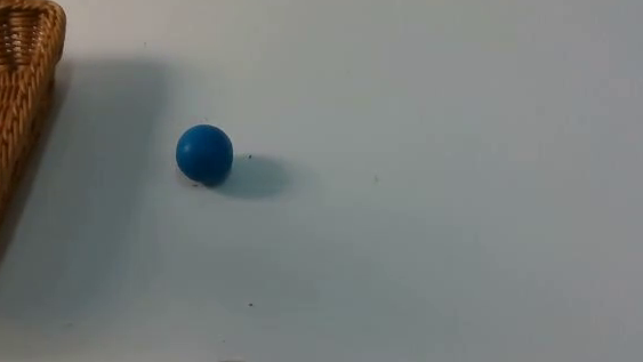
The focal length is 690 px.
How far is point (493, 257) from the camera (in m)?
0.470
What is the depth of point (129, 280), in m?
0.472
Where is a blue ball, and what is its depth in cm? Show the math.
Location: (205, 152)
Edge pixels: (177, 143), (230, 163)
Span in the image = sqrt((230 - 177)^2 + (163 - 143)^2) = 57 px
True span ≈ 4.1 cm
Depth = focal length * true span / span in the image = 690 * 4.1 / 57 = 49.6 cm
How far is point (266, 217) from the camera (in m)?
0.504
